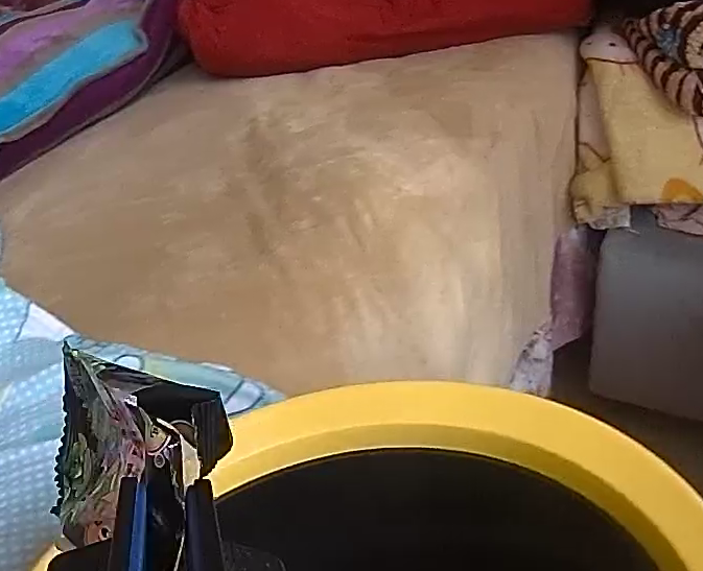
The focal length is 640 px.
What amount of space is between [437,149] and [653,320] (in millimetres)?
345

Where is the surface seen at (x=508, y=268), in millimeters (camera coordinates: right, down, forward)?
(144, -17, 574)

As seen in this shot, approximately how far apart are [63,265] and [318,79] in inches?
14.36

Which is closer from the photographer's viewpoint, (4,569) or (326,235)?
(4,569)

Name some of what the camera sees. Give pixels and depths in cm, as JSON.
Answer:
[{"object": "yellow bin", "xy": [638, 480], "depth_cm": 20.6}, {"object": "red pillow", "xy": [378, 2], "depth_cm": 68.3}, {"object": "dark printed snack wrapper", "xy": [126, 449], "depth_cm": 11.8}]

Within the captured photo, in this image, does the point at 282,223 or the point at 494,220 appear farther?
the point at 494,220

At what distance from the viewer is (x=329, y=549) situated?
251mm

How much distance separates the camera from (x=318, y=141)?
0.554m

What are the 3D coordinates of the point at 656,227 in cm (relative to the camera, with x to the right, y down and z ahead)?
(35.1, -7.0, 66.7)

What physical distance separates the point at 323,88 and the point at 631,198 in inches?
13.75

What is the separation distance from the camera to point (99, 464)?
127 mm

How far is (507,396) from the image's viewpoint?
244mm

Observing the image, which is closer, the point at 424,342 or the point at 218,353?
the point at 218,353

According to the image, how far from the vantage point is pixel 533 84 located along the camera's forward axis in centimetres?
64.6

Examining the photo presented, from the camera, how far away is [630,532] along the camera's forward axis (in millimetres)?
206

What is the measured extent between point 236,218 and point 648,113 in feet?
1.486

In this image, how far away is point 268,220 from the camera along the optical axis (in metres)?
0.460

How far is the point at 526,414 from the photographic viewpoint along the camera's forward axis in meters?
0.237
